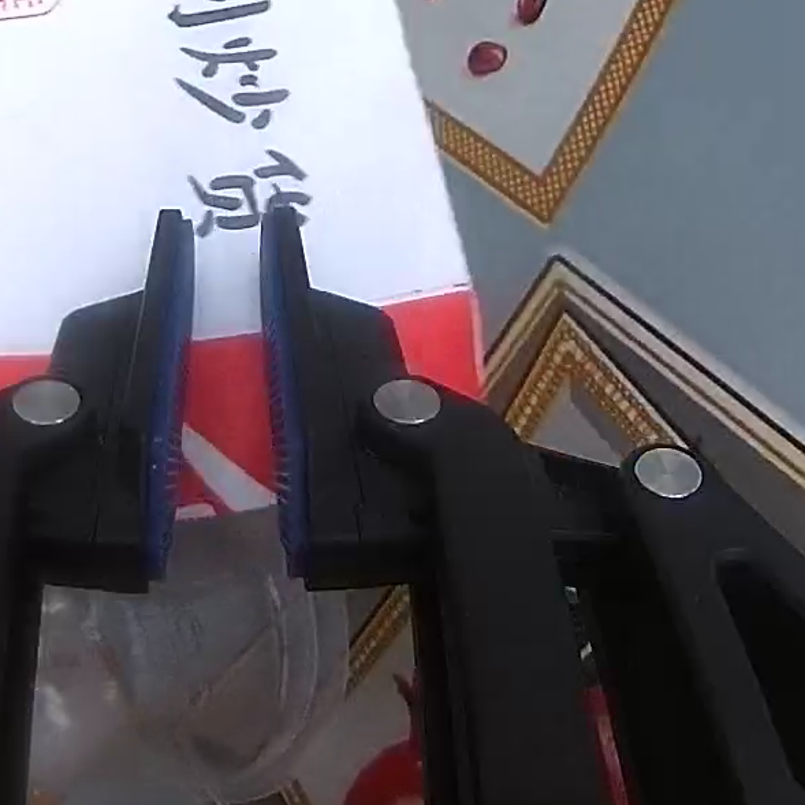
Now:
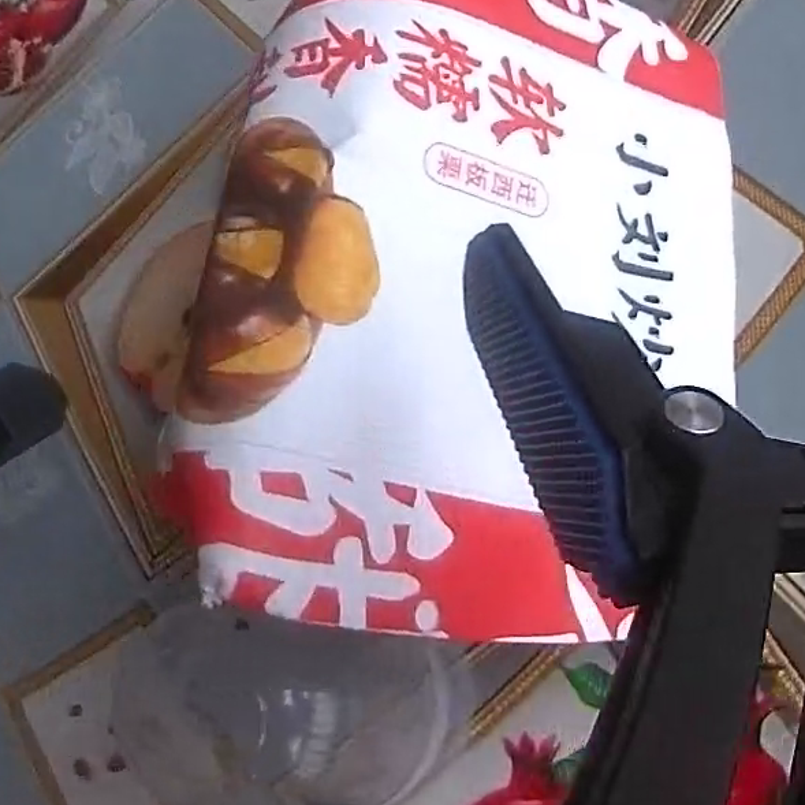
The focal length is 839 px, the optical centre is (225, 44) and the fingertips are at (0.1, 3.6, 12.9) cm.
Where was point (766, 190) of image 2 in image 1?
out of view
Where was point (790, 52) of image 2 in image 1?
out of view
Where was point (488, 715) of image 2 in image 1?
[364, 648]
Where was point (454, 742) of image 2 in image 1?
[333, 679]
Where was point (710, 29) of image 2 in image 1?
out of view
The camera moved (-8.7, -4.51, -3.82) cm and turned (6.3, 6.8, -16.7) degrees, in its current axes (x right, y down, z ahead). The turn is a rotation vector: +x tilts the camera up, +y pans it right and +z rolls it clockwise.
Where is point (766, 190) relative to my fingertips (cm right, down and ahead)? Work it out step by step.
Same point in image 1: out of view, so can't triangulate
Depth by eye ≈ 20.3 cm
Right of the camera ≈ 15.6 cm
Down from the camera ≈ 4.2 cm
Offset = (right, down, depth) - fingertips = (15.6, 4.2, 20.3) - (0.1, 3.6, 12.9) = (15.5, 0.6, 7.4) cm
Would closing now pinch that exact spot? no
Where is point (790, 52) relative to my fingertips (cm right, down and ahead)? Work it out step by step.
Same point in image 1: out of view, so can't triangulate
Depth by eye ≈ 21.9 cm
Right of the camera ≈ 17.7 cm
Down from the camera ≈ 0.3 cm
Offset = (right, down, depth) - fingertips = (17.7, 0.3, 21.9) - (0.1, 3.6, 12.9) = (17.6, -3.3, 9.0) cm
Would closing now pinch that exact spot? no
